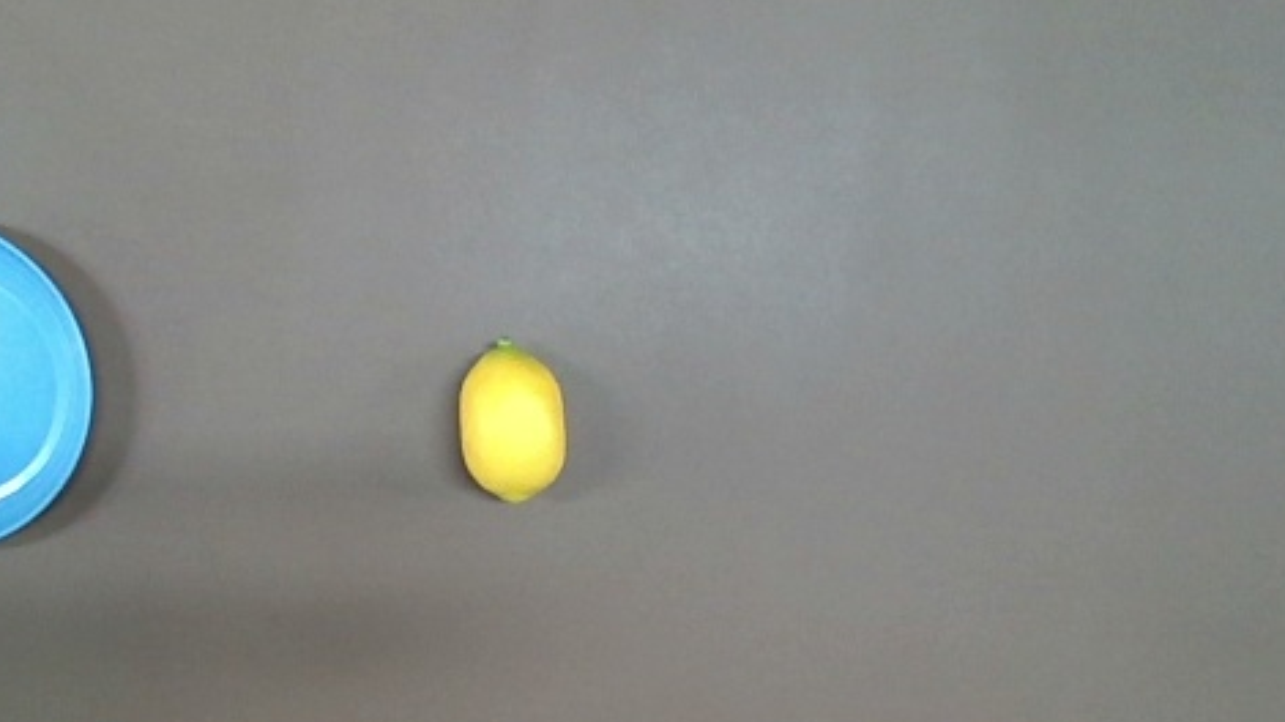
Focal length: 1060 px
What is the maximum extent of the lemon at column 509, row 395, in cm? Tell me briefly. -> Looks like 8.9 centimeters.
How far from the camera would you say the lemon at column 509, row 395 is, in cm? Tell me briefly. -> The camera is 57.9 centimeters from the lemon at column 509, row 395.
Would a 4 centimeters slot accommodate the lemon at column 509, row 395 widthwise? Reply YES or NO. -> NO
